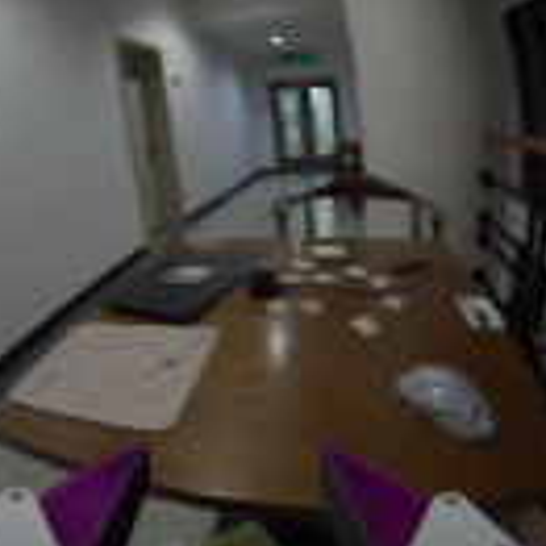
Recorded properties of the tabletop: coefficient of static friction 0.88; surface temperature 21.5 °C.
Question: If I drew a straight line from the worktop at (x=289, y=377) to the mouse at (x=448, y=402), how long would it be?
Answer: 189 mm

Question: which one is more distant the spot at (x=468, y=535) or the spot at (x=122, y=268)
Answer: the spot at (x=122, y=268)

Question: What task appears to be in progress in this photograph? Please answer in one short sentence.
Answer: A two-jawed gripper appears to be positioned to handle items on a wooden table, although the exact task is not clear.

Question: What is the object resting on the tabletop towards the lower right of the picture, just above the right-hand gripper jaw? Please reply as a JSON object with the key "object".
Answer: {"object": "computer mouse"}

Question: Out of the mouse at (x=448, y=402) and the worktop at (x=289, y=377), which is closer in?
Answer: the mouse

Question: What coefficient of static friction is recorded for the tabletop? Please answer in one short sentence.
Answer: The recorded coefficient of static friction for the tabletop is 0.88.

Question: The spot at (x=181, y=485) or the spot at (x=281, y=252): which one is nearer the camera?
Answer: the spot at (x=181, y=485)

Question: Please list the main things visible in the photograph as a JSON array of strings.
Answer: ["wooden table", "computer mouse", "light-coloured mat", "flat dark object resembling a laptop", "small pale pieces", "small black object", "dark cable", "wooden chair", "side door", "double doors", "green illuminated sign", "ceiling light", "railing", "gripper jaws"]

